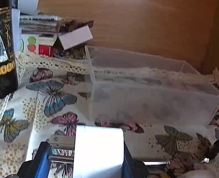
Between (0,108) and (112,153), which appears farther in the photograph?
(0,108)

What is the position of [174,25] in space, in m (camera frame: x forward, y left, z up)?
(0.483, -0.206, 0.198)

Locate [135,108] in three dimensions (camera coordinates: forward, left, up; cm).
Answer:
(26.3, -4.1, -3.0)

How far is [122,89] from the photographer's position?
0.24 m

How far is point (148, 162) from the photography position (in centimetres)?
20.5

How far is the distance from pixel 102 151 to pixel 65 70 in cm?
28.4

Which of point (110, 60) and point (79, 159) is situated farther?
point (110, 60)

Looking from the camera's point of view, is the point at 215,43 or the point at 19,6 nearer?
the point at 19,6

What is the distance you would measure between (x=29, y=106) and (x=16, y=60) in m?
0.11

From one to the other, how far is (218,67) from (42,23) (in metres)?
0.54

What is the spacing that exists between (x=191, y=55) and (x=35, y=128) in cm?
54.0

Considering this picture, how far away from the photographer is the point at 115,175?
0.09m

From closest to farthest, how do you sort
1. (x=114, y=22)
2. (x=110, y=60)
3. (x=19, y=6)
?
(x=19, y=6), (x=110, y=60), (x=114, y=22)

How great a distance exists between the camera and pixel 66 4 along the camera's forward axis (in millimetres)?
389

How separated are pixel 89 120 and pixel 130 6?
1.095 feet

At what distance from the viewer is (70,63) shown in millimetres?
356

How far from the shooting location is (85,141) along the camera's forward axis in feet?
0.31

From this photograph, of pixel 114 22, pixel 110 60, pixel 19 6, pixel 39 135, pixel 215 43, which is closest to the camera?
pixel 39 135

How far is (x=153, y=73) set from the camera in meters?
0.45

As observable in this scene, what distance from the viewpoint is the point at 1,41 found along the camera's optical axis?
227mm

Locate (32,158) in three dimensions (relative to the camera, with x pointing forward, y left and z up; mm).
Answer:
(173, 89, -81)

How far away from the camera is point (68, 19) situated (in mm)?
412

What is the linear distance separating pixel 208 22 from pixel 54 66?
0.52 m
